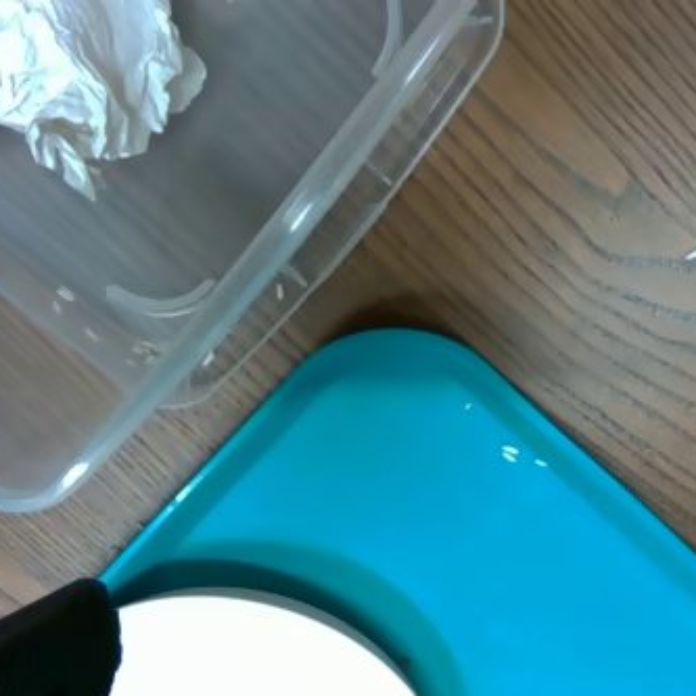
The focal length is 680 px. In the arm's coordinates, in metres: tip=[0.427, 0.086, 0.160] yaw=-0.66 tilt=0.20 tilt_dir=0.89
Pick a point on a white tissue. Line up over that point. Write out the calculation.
White tissue: pixel (80, 70)
Going straight down, the gripper lands at: (441, 360)
Gap right in the image ≈ -0.102 m
Gap up in the image ≈ 0.093 m
Image right, in the arm's axes = (cos(yaw), sin(yaw)) = (cos(-0.66), sin(-0.66)) = (0.790, -0.613)
Image up, in the arm's axes = (-sin(yaw), cos(yaw)) = (0.613, 0.790)
Move = gap right * image right + gap up * image up = -0.102 * (0.790, -0.613) + 0.093 * (0.613, 0.790) = (-0.024, 0.136) m
New position = tip + move = (0.427, 0.086) + (-0.024, 0.136) = (0.403, 0.222) m
Length of the move = sqrt((-0.024)^2 + 0.136^2) = 0.138 m
Lined up to begin with (within 0.02 m)? 0.138 >= 0.02, so no
